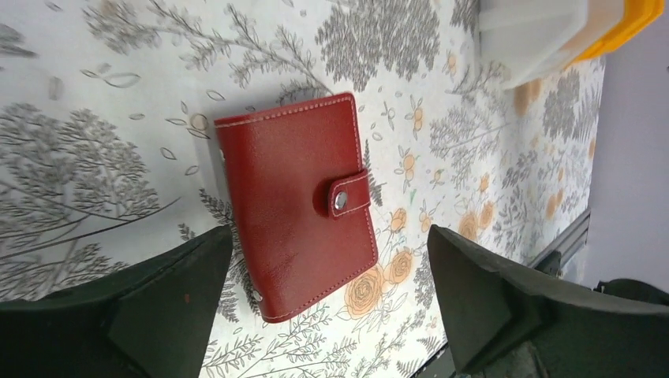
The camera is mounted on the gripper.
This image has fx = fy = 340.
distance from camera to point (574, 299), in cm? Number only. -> 6.9
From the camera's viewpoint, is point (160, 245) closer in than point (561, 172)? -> Yep
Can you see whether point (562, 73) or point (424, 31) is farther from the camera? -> point (562, 73)
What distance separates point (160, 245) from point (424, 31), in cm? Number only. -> 21.9
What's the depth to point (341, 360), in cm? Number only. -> 23.7
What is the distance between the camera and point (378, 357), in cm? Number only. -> 26.6
